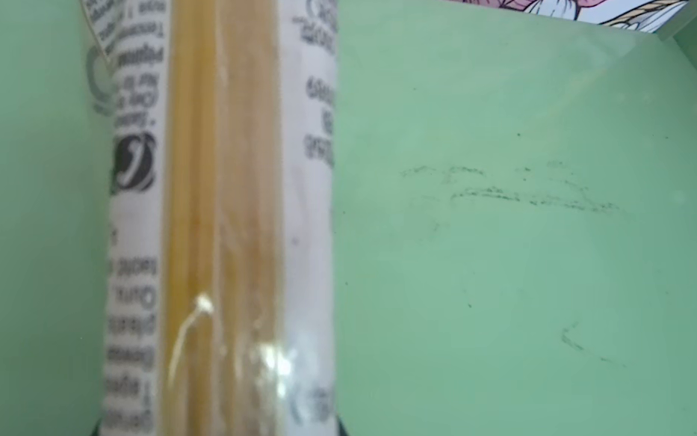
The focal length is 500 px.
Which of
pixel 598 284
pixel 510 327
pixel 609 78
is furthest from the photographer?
pixel 609 78

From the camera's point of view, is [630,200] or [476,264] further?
[630,200]

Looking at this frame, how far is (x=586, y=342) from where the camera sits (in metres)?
0.187

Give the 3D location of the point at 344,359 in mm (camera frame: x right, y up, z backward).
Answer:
(-3, -35, -150)

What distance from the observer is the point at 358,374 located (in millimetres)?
150

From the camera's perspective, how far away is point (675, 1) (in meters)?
0.418

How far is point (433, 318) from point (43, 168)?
4.84 inches

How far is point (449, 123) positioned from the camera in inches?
8.19

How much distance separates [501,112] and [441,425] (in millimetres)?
120

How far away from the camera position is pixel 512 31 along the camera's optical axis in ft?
0.828

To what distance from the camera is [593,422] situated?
0.175 metres

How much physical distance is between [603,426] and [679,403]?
30mm

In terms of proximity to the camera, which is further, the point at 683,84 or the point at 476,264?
the point at 683,84

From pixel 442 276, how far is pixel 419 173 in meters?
0.035

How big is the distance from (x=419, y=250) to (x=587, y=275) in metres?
0.061

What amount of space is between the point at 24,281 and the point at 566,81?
232 mm

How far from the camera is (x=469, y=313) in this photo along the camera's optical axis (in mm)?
174

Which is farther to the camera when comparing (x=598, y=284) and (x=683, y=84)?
(x=683, y=84)

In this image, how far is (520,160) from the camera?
0.214 metres

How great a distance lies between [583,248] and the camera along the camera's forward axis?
8.08 inches

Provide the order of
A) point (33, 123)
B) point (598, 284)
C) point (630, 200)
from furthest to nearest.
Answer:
point (630, 200) → point (598, 284) → point (33, 123)

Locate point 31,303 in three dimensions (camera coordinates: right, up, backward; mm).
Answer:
(-80, -21, -119)

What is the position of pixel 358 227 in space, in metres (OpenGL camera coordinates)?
(0.001, -0.002, -0.170)
